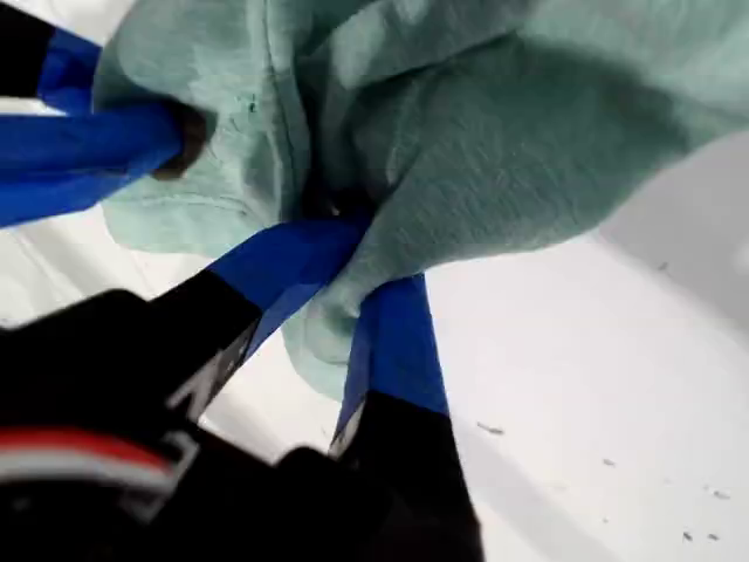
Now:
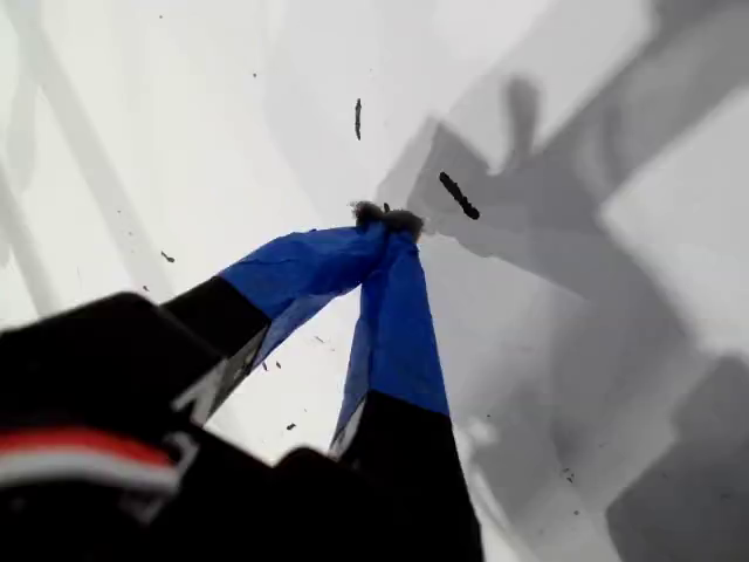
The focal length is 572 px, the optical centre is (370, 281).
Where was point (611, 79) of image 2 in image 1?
out of view
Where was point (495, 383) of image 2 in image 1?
out of view
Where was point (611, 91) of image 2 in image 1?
out of view
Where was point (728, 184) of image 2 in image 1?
out of view
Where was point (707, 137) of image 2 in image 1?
out of view
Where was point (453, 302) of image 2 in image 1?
out of view
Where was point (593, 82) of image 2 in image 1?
out of view
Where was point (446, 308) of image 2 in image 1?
out of view
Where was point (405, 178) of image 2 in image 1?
out of view
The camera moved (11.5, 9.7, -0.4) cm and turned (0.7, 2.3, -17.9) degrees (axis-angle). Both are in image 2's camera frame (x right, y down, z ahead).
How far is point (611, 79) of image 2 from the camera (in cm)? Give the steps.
Match in image 1: out of view, so can't triangulate
Depth by eye ≈ 13.0 cm
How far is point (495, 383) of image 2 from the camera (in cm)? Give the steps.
Match in image 1: out of view, so can't triangulate
Depth by eye ≈ 17.4 cm
